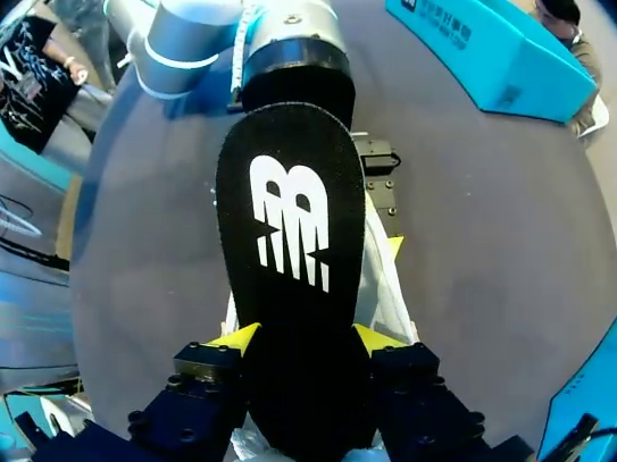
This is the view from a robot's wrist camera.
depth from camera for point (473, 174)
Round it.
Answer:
Around 21 cm
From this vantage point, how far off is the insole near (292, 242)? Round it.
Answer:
Around 10 cm
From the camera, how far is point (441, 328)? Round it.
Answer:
Around 17 cm
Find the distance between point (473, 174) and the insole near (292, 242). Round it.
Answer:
Around 23 cm
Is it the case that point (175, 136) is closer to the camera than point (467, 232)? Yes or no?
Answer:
No
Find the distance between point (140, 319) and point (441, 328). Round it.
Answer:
Around 30 cm
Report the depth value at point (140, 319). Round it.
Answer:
Around 20 cm
